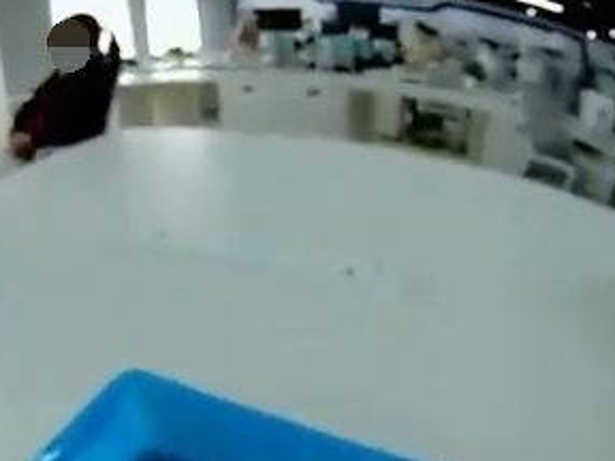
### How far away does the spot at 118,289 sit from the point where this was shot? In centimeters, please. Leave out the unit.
36.6

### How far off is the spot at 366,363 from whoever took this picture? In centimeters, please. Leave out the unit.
30.3

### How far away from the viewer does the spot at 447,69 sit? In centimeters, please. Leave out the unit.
408.5

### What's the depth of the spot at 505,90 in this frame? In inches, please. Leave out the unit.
168.8

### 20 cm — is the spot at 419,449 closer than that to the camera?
nope

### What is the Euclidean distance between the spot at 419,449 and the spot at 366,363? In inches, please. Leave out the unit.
3.1

